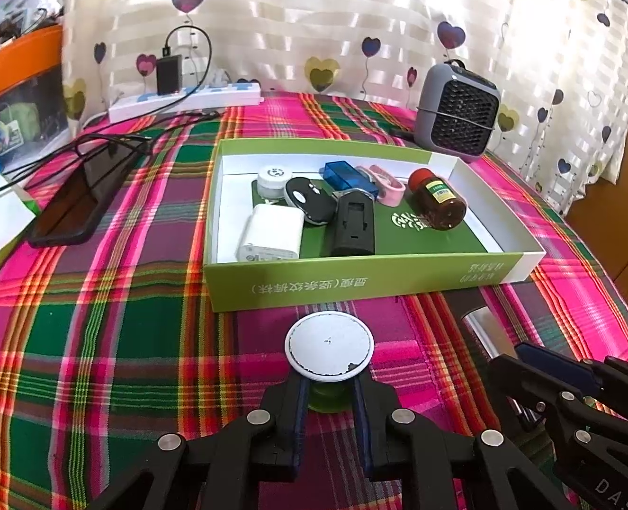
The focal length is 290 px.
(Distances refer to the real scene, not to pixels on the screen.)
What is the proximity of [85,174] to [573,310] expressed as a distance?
489 mm

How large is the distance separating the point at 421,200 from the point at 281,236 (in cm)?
13.5

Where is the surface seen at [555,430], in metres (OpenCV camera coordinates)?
(0.093, 0.064, 0.067)

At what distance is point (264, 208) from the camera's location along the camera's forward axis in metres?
0.18

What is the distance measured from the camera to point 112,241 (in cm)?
17.3

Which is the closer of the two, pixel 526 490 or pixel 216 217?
pixel 526 490

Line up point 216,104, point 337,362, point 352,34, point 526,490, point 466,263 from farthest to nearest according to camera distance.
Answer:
point 352,34
point 216,104
point 466,263
point 337,362
point 526,490

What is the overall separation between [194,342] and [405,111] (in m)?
0.59

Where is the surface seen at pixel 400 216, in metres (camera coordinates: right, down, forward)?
(0.071, -0.033, 0.231)

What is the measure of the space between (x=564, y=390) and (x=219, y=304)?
17.1 centimetres

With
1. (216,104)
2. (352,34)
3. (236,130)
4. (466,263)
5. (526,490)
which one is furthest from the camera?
(352,34)

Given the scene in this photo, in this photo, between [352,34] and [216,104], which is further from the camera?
[352,34]

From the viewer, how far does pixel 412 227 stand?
223 millimetres

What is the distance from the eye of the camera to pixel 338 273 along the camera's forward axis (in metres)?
0.14

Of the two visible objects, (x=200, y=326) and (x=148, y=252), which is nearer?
(x=200, y=326)

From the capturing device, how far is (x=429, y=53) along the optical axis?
47.5 cm

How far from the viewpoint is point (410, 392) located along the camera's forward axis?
127 millimetres

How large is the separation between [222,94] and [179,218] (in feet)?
0.98

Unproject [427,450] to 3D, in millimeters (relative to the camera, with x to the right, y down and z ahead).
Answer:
(28, 48, 57)

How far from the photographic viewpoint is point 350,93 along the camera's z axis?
532 millimetres

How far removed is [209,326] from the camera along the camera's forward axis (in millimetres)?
140

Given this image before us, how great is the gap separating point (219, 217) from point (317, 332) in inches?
4.94

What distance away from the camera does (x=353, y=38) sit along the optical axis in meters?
0.44
